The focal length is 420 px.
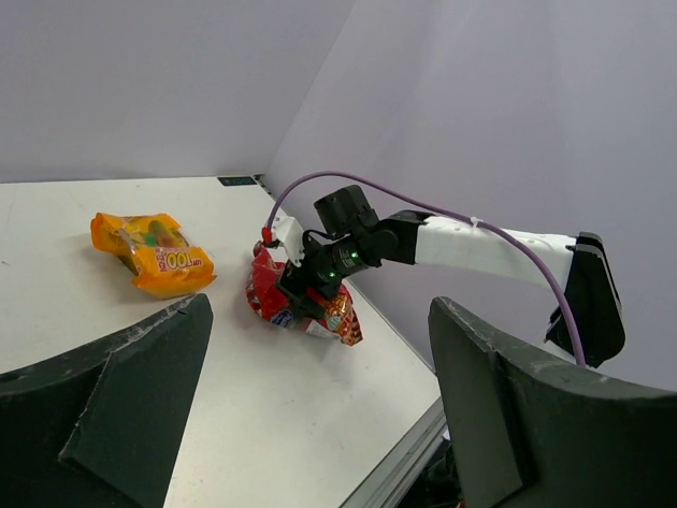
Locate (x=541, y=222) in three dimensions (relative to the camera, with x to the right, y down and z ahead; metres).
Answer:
(0.360, -0.055, 0.753)

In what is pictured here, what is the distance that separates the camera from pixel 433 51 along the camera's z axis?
816mm

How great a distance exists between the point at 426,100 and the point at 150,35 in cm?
50.8

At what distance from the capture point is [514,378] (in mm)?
79

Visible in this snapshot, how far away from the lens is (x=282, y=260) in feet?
2.656

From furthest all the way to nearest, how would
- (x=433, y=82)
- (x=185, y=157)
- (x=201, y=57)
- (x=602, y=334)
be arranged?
(x=185, y=157)
(x=433, y=82)
(x=201, y=57)
(x=602, y=334)

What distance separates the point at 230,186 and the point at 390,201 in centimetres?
38.2

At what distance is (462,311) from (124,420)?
92 mm

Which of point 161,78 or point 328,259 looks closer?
point 328,259

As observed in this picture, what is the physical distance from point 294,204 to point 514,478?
3.419 ft

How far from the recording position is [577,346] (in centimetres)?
45.0

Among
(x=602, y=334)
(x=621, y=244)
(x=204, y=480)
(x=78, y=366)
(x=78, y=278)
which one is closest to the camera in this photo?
(x=78, y=366)

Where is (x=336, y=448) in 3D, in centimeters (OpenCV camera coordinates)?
(-0.3, 29.4, 63.2)

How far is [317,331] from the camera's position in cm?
74.3

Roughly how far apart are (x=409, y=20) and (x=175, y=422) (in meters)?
0.898

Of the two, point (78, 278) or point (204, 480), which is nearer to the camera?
point (204, 480)

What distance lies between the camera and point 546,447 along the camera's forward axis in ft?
0.219

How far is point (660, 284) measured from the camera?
2.172 feet

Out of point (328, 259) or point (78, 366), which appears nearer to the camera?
point (78, 366)

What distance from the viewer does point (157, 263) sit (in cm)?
59.6

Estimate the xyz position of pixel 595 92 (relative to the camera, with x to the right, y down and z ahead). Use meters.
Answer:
(0.408, -0.256, 0.670)

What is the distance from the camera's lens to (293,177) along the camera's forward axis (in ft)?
3.573

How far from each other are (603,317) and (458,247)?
170mm
